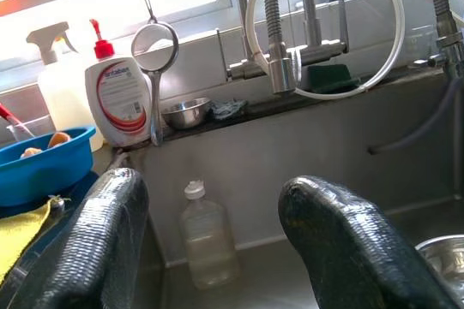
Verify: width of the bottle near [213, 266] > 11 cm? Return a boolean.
false

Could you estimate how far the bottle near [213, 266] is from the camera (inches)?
around 20.9 in

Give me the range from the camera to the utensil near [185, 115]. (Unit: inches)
around 20.9 in

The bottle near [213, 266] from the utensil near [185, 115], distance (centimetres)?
around 23.8 cm

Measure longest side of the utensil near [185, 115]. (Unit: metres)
around 0.073 m

